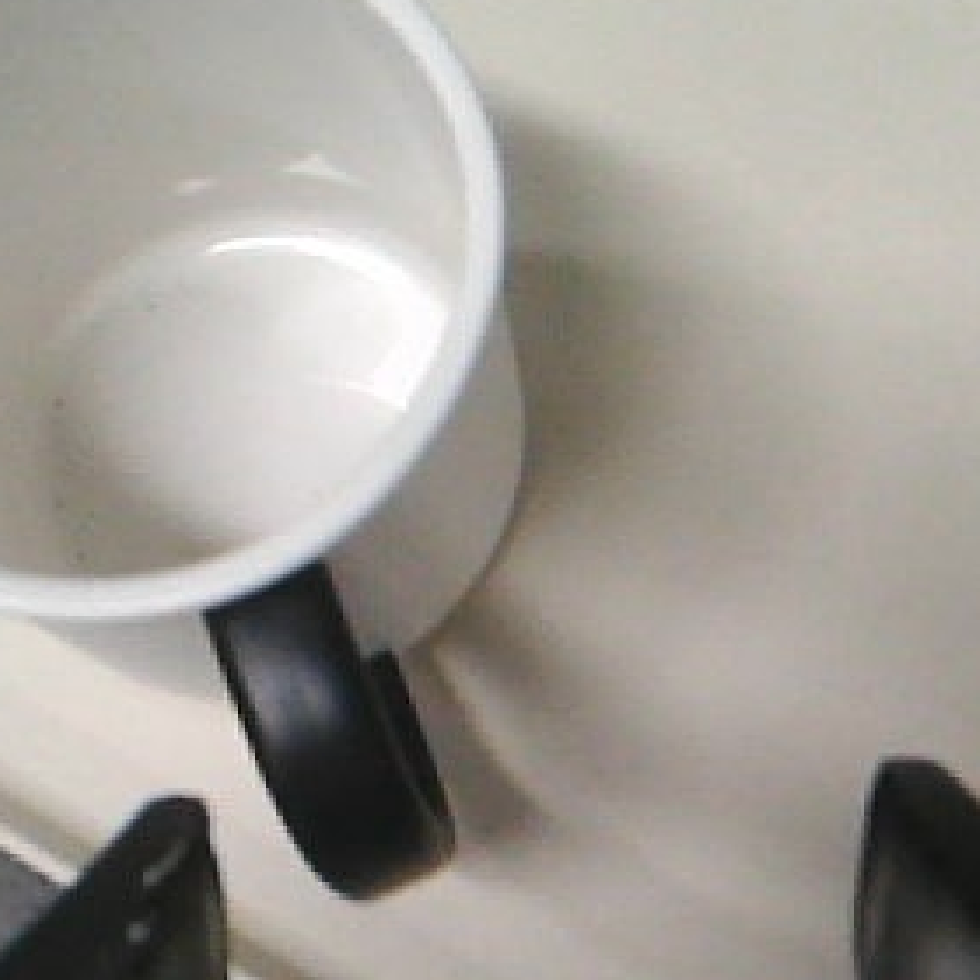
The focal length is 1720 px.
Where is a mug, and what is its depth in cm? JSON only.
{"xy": [117, 302], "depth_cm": 29.6}
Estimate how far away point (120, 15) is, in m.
0.238
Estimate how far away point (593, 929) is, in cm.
26.4
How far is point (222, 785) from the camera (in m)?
0.274
